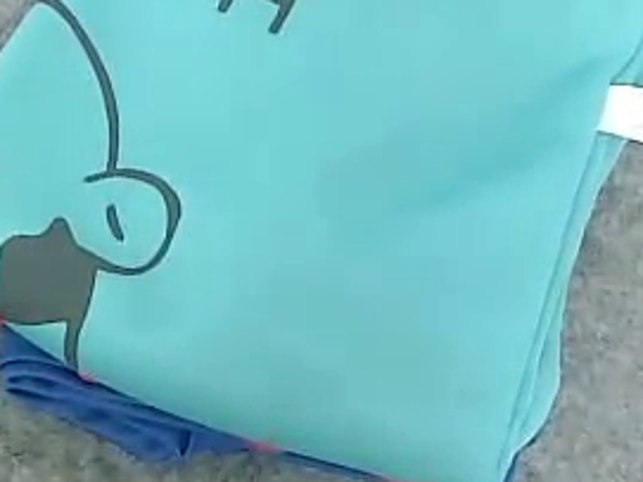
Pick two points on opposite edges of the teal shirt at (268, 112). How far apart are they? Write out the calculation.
Actual size: about 13.4 cm
Edges: (24, 14), (581, 239)
Size in the image = sqrt((581 - 24)^2 + (239 - 14)^2) = 601 px
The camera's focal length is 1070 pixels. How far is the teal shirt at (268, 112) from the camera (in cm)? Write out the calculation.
Depth = focal length * actual size / size in the image = 1070 * 13.4 / 601 = 23.9 cm
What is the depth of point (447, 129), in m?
0.239
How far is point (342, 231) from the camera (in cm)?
23.2
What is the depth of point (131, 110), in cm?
23.9
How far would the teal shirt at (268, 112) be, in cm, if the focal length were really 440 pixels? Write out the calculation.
Depth = focal length * actual size / size in the image = 440 * 13.4 / 601 = 9.8 cm
